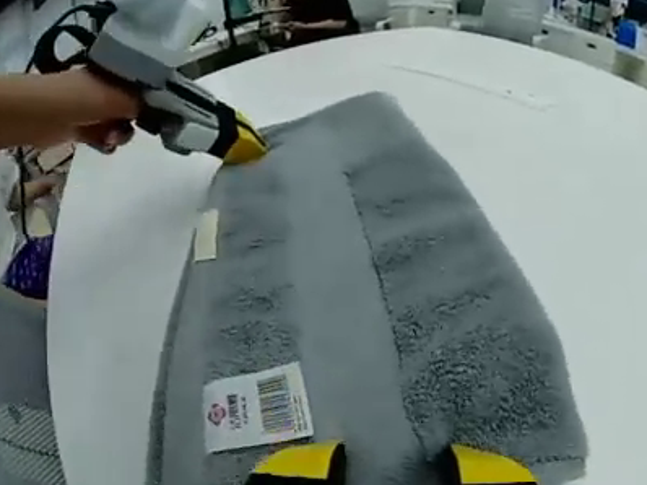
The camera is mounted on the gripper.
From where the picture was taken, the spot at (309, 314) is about 0.15 m away.
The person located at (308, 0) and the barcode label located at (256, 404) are 2.30 m apart.
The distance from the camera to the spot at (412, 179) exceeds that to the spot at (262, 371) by 0.07 m.
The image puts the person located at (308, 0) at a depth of 1.78 m.
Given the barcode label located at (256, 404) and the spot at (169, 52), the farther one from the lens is the spot at (169, 52).
